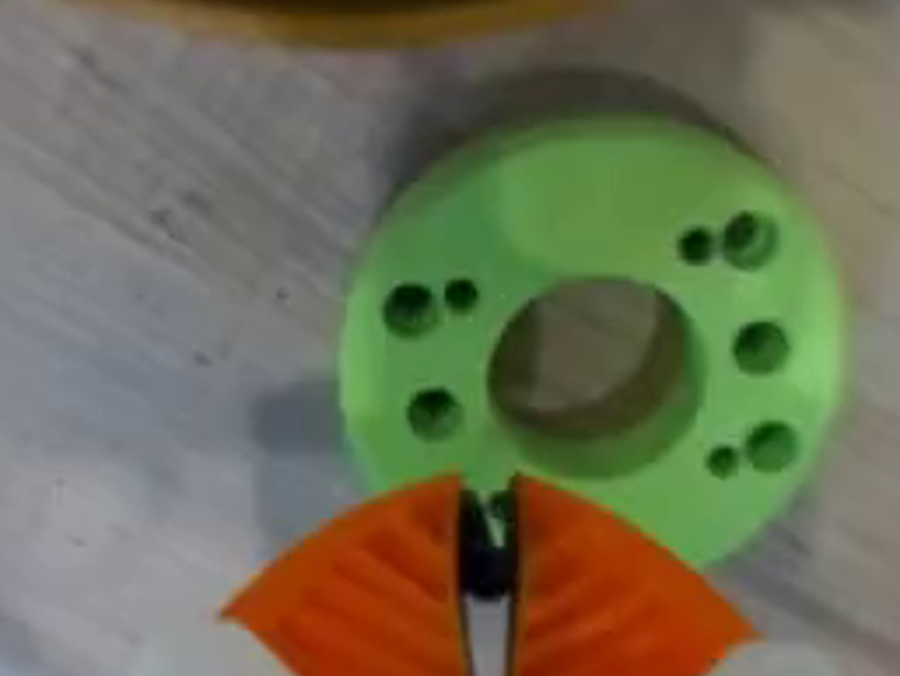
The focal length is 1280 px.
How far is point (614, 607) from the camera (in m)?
0.17
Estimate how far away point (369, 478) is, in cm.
22.7
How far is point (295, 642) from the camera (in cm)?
16.4
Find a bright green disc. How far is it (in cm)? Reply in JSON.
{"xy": [590, 197], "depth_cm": 20.7}
